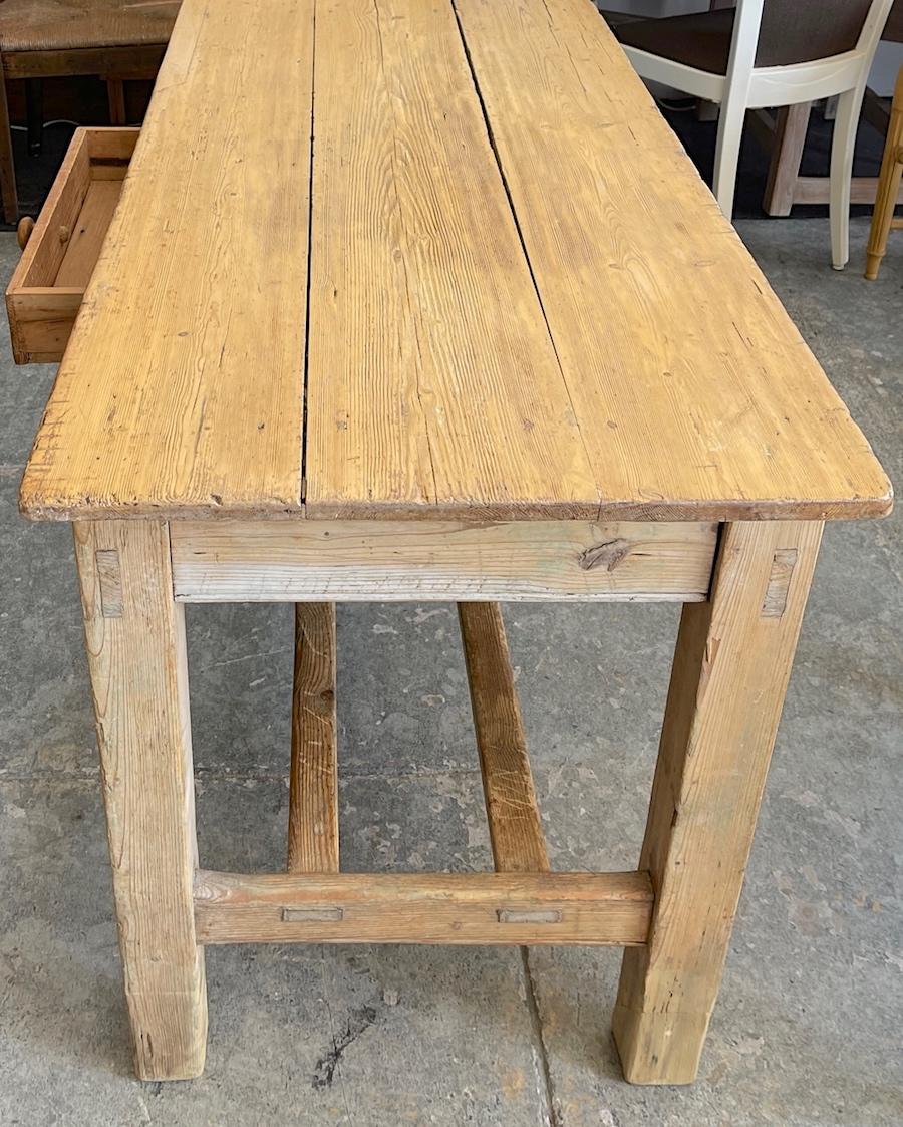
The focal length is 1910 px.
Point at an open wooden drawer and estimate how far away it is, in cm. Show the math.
Location: (65, 244)
Endpoints: (20, 363), (108, 128)
Apparent size = sqrt((108 - 20)^2 + (363 - 128)^2) = 251 px
Physical size: about 32.2 cm
Distance = focal length * physical size / apparent size = 1910 * 32.2 / 251 = 245.0 cm
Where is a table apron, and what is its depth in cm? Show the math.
Location: (440, 560)
Endpoints: (175, 560), (711, 560)
Apparent size = 711 - 175 = 536 px
Physical size: about 51.5 cm
Distance = focal length * physical size / apparent size = 1910 * 51.5 / 536 = 183.5 cm
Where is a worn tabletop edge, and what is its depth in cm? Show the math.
Location: (480, 515)
Endpoints: (19, 509), (892, 509)
Apparent size = 892 - 19 = 873 px
Physical size: about 79.5 cm
Distance = focal length * physical size / apparent size = 1910 * 79.5 / 873 = 173.9 cm
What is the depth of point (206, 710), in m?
2.771
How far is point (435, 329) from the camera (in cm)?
197.5
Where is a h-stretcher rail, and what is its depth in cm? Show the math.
Location: (417, 894)
Endpoints: (201, 870), (647, 873)
Apparent size = sqrt((647 - 201)^2 + (873 - 870)^2) = 446 px
Physical size: about 49.4 cm
Distance = focal length * physical size / apparent size = 1910 * 49.4 / 446 = 211.6 cm
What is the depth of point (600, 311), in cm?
201.7
